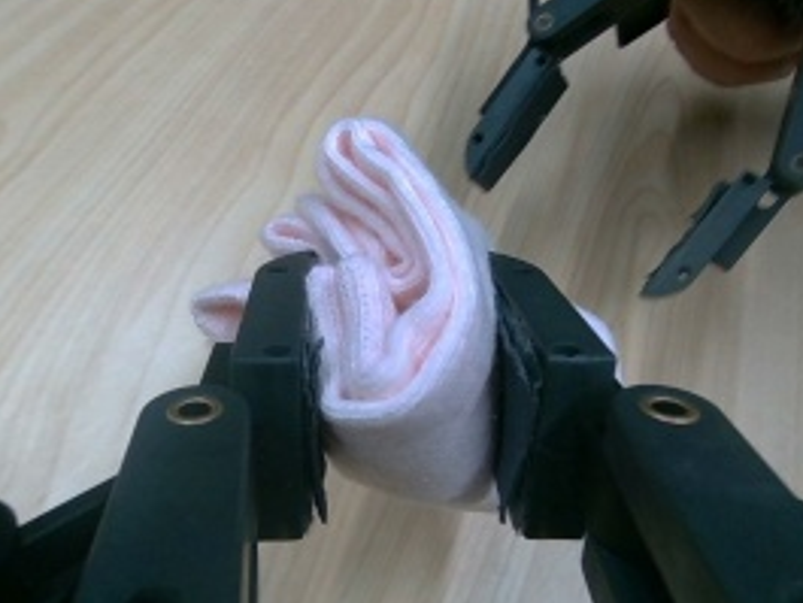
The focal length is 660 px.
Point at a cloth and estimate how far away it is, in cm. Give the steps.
Pixel: (398, 277)
Edge pixels: (322, 343), (493, 290)
Apparent size = sqrt((493 - 322)^2 + (343 - 290)^2) = 179 px
True size ≈ 2.5 cm
Depth = focal length * true size / apparent size = 660 * 2.5 / 179 = 9.2 cm
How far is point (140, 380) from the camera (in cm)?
18.8
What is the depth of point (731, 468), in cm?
6.4
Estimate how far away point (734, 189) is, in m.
0.169
